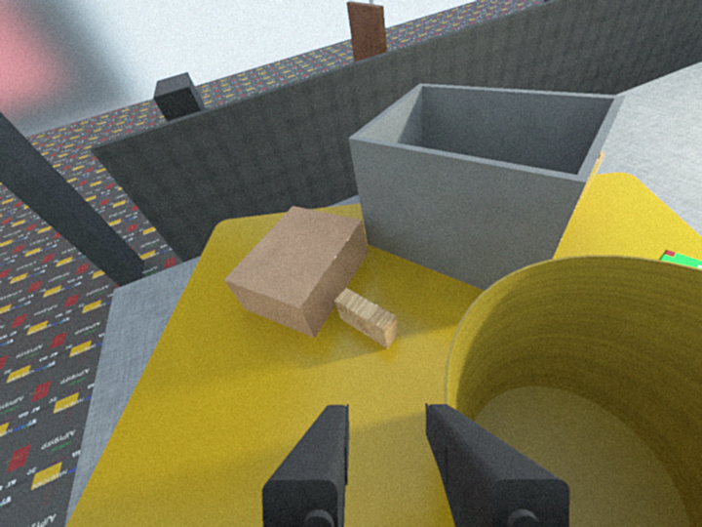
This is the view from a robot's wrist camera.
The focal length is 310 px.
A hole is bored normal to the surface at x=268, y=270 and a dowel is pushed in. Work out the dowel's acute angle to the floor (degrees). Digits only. 90
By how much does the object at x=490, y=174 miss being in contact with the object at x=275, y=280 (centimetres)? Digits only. 1.3
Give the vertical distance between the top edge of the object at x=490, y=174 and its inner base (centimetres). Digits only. 14.0
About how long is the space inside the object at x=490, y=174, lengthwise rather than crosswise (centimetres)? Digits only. 18.8
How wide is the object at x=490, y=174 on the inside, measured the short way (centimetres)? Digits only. 13.1
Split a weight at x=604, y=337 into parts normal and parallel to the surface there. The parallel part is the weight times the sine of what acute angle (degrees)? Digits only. 81
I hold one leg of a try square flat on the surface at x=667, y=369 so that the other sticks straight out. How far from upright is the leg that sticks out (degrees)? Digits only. 81
